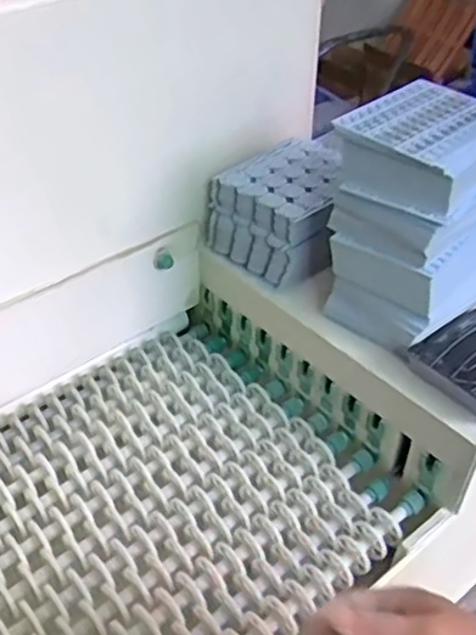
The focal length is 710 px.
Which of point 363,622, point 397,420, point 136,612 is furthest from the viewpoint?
point 397,420

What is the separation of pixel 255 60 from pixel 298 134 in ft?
0.37

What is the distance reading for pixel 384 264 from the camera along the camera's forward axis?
2.217 feet

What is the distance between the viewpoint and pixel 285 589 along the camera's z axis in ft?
2.08

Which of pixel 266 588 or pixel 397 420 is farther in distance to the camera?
pixel 397 420

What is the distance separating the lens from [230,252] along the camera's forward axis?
827 millimetres

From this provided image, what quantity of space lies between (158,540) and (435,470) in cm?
27.8

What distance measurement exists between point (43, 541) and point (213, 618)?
7.09 inches

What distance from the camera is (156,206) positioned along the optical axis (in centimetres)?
79.3

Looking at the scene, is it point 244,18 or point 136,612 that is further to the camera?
point 244,18

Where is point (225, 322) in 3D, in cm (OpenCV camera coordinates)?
(-1.5, 0.7, 87.9)

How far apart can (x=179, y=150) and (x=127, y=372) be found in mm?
264

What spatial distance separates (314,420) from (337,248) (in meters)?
0.21

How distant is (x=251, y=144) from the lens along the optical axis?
2.726 ft

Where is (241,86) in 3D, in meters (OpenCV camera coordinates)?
(0.004, -0.252, 0.793)

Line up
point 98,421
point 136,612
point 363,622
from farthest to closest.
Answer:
point 98,421 → point 136,612 → point 363,622

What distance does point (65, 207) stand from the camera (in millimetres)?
745

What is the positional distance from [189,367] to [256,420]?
0.378ft

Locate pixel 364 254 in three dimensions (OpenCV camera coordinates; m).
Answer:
(0.122, -0.060, 0.686)

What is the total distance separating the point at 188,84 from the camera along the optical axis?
0.76 metres

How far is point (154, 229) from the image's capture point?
802 mm

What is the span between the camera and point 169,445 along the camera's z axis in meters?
0.76

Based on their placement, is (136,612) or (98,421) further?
(98,421)
